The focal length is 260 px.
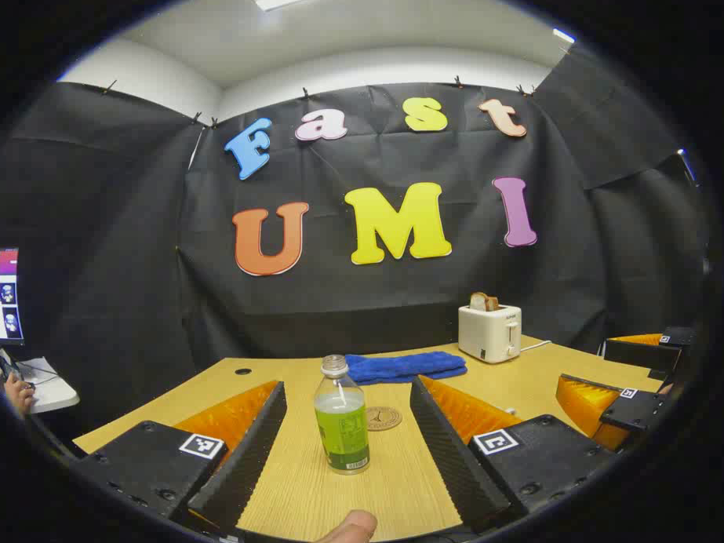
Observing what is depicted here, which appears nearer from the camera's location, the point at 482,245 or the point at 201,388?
the point at 201,388

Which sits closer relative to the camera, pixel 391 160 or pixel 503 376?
pixel 503 376

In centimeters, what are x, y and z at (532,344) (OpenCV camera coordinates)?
(51.9, 23.9, 60.1)

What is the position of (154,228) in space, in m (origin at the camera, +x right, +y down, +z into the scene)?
(-0.742, -0.187, 0.666)

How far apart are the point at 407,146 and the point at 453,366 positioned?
795 millimetres

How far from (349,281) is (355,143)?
1.791 feet

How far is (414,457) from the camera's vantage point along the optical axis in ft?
0.801

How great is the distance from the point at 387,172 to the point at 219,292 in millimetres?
716

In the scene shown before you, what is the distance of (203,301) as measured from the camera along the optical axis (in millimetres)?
743

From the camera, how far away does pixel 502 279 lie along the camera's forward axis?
0.754 m

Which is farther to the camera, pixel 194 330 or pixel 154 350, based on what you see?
pixel 194 330

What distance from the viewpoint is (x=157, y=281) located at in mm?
653

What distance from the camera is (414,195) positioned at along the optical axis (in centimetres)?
75.3

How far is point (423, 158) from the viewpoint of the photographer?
30.57 inches

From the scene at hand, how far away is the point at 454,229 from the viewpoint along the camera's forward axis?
29.74 inches

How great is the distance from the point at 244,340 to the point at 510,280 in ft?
3.052

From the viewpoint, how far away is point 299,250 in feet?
2.474
